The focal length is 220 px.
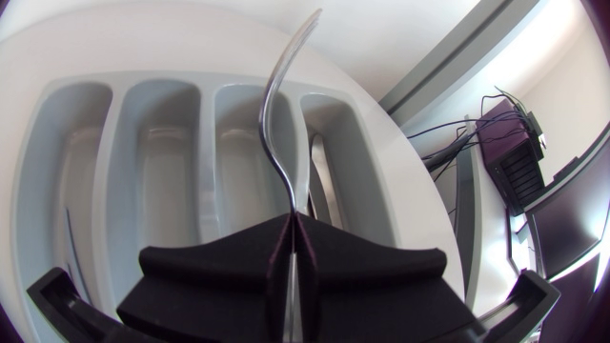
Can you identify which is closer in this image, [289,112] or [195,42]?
[289,112]

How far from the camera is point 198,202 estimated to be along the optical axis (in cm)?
12.3

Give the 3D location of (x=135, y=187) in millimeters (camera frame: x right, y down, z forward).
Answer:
(-121, 20, 130)

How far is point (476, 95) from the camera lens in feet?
2.00

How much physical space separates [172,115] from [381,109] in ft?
1.01

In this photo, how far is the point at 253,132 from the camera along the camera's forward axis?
193 mm

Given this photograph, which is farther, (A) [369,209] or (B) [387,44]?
(B) [387,44]

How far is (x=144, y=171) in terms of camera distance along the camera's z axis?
14.0 cm

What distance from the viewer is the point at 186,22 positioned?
0.806ft

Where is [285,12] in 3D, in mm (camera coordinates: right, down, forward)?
(-22, -298, 364)

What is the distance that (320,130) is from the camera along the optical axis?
0.702ft

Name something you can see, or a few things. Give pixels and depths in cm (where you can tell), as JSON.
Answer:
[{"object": "metal handle", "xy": [325, 179], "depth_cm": 20.3}, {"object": "metal fork", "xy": [266, 124]}]

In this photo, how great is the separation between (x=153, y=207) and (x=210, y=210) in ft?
0.17

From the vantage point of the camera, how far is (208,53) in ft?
0.76

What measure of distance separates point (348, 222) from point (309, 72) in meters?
0.21

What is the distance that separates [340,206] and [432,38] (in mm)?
564

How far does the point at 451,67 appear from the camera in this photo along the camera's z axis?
234mm

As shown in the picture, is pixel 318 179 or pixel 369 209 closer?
pixel 369 209
